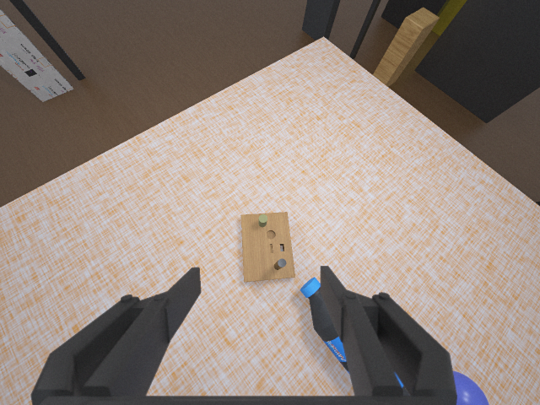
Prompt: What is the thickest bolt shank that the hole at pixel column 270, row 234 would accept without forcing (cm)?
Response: 1.5

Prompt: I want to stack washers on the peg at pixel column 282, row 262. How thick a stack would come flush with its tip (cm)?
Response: 6.0

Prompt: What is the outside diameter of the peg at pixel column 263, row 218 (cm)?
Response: 1.4

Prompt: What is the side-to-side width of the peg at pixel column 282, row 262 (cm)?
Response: 1.1

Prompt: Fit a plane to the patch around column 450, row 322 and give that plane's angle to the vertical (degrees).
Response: 90

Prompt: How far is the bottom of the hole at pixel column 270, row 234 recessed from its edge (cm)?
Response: 0.7

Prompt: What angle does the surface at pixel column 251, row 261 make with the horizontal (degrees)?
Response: 0

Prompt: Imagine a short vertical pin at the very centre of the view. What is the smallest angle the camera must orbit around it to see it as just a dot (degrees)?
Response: 21

